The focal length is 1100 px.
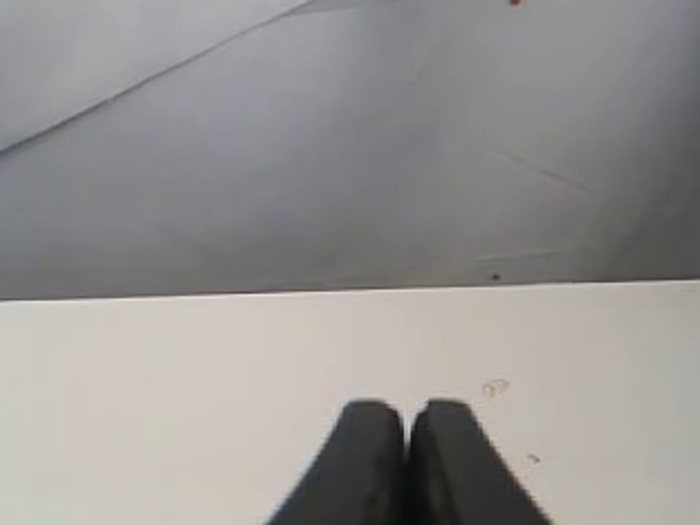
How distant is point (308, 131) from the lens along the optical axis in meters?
1.015

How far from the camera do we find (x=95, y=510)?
20.67 inches

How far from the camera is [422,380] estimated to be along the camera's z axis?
62.1cm

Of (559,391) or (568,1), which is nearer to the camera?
(559,391)

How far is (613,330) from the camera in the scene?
66.8 centimetres

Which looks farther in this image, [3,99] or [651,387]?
[3,99]

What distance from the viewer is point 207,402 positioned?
60.9 centimetres

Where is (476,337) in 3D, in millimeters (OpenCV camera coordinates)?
(77, 45, 667)

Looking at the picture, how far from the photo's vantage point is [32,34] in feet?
3.158

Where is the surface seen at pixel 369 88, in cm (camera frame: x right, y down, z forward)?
(1.7, -15.9, 100.5)

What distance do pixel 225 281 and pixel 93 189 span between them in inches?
5.90

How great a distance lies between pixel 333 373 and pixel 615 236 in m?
0.515

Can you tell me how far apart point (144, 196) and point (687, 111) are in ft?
1.680

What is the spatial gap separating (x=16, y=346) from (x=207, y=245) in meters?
0.381

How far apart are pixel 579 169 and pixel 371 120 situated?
20.5cm

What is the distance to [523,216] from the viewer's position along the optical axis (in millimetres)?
1055

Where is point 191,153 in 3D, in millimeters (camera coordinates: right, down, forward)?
(-145, -100, 1016)

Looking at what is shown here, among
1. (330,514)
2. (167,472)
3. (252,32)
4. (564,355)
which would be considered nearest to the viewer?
(330,514)

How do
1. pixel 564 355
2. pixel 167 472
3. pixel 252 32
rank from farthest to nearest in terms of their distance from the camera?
pixel 252 32
pixel 564 355
pixel 167 472

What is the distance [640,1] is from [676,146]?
5.61 inches

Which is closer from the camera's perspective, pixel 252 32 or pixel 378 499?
pixel 378 499

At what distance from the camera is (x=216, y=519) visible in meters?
0.513

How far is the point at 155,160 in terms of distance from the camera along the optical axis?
1.016 meters
